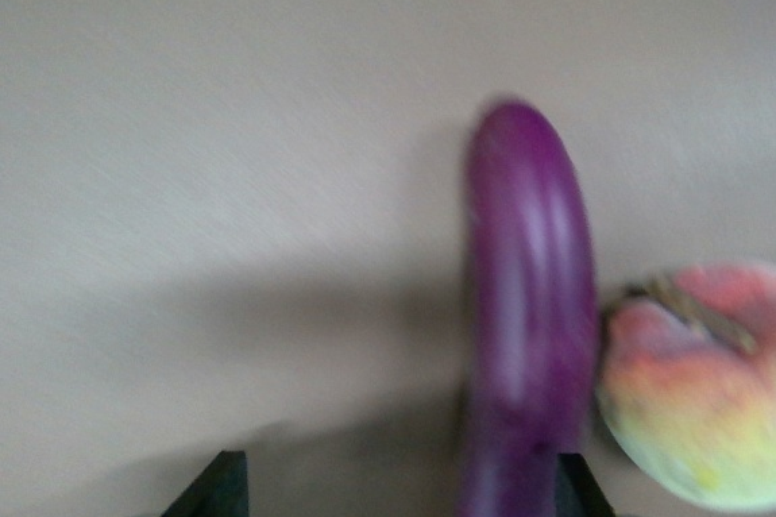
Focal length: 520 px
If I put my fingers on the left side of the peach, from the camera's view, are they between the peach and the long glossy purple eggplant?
Yes

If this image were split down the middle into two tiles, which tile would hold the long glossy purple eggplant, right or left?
Right

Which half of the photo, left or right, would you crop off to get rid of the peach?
Right

